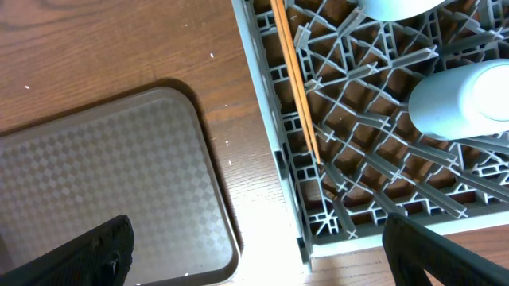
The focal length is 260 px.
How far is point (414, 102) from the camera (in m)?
0.274
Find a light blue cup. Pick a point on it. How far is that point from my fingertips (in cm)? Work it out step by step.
Where the fingertips would meet: at (251, 236), depth ≈ 9.5 cm
Light blue cup: at (460, 103), depth ≈ 20.6 cm
Ahead = object depth - fingertip depth = 20.6 - 9.5 = 11.1 cm
Right of the fingertips ≈ 16.9 cm
Down from the fingertips ≈ -6.6 cm
Straight-line distance = √(ahead² + right² + down²) = √(11.1² + 16.9² + (-6.6)²) = 21.3 cm
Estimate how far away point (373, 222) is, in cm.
34.7
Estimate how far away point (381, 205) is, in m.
0.311
